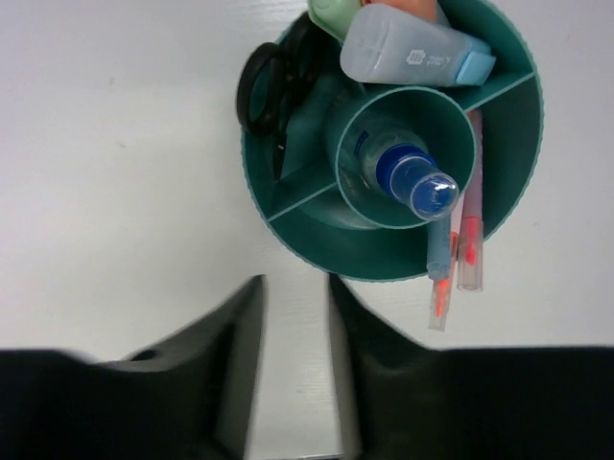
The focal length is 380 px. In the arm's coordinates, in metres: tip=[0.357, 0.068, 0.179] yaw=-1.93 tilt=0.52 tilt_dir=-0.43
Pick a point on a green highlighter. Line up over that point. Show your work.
Green highlighter: pixel (331, 14)
Going straight down, the gripper lands at: (295, 213)
Gap right in the image ≈ 0.017 m
Gap up in the image ≈ 0.097 m
Image right, in the arm's axes = (cos(yaw), sin(yaw)) = (cos(-1.93), sin(-1.93)) = (-0.352, -0.936)
Image up, in the arm's axes = (-sin(yaw), cos(yaw)) = (0.936, -0.352)
Move = gap right × image right + gap up × image up = 0.017 × (-0.352, -0.936) + 0.097 × (0.936, -0.352) = (0.085, -0.050) m
Target = tip + move = (0.357, 0.068) + (0.085, -0.050) = (0.442, 0.018) m
Length of the move = √(0.085² + (-0.050)²) = 0.099 m
Already lined up (within 0.02 m)? 0.099 ≥ 0.02, so no
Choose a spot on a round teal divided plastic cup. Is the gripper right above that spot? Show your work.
Round teal divided plastic cup: pixel (318, 211)
Going straight down, the gripper lands at: (295, 213)
Gap right in the image ≈ 0.017 m
Gap up in the image ≈ -0.009 m
Image right, in the arm's axes = (cos(yaw), sin(yaw)) = (cos(-1.93), sin(-1.93)) = (-0.352, -0.936)
Image up, in the arm's axes = (-sin(yaw), cos(yaw)) = (0.936, -0.352)
Move = gap right × image right + gap up × image up = 0.017 × (-0.352, -0.936) + (-0.009) × (0.936, -0.352) = (-0.014, -0.013) m
Target = tip + move = (0.357, 0.068) + (-0.014, -0.013) = (0.343, 0.055) m
Length of the move = √((-0.014)² + (-0.013)²) = 0.019 m
Lined up (within 0.02 m)? 0.019 < 0.02, so yes
